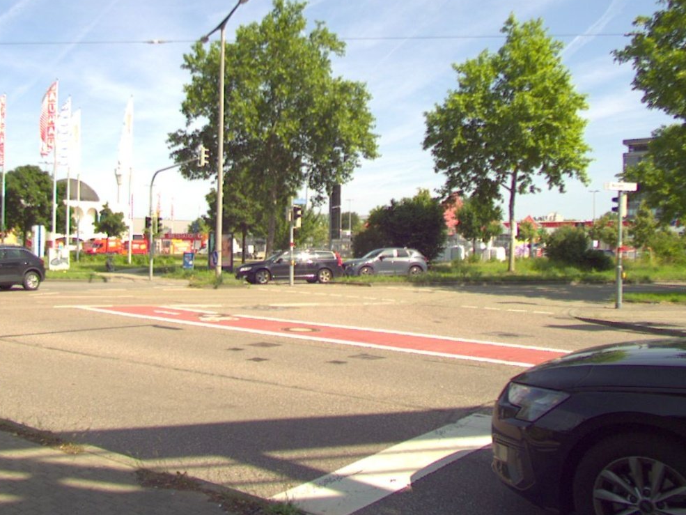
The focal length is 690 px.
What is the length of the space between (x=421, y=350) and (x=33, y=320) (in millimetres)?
8301

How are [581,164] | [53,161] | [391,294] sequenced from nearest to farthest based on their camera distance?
1. [391,294]
2. [581,164]
3. [53,161]

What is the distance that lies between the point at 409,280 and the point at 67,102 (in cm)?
3100

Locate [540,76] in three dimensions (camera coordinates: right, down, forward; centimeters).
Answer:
(1053, -951, 3899)

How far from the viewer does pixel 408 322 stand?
1565 cm

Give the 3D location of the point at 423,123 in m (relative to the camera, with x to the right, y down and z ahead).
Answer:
(4.70, -7.73, 41.85)

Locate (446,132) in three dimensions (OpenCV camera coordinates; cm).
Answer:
(569, -680, 3996)

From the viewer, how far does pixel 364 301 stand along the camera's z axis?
2209 centimetres

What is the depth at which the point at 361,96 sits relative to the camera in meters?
35.5

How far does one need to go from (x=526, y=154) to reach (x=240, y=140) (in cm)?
1580

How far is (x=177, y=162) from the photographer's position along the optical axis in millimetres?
36247

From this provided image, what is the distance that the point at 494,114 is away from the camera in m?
41.2

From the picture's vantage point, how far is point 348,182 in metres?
39.8

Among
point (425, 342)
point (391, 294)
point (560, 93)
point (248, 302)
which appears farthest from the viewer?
point (560, 93)

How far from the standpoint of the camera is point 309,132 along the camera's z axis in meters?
33.5

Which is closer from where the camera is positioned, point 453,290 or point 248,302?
point 248,302

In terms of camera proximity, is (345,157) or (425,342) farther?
(345,157)

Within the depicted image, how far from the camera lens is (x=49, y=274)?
2380 cm

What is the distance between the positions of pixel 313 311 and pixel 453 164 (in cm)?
2872

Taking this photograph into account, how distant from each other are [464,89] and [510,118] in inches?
146

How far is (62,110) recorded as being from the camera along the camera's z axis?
46956 mm

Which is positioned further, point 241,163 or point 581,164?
point 581,164

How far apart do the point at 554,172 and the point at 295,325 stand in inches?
1287
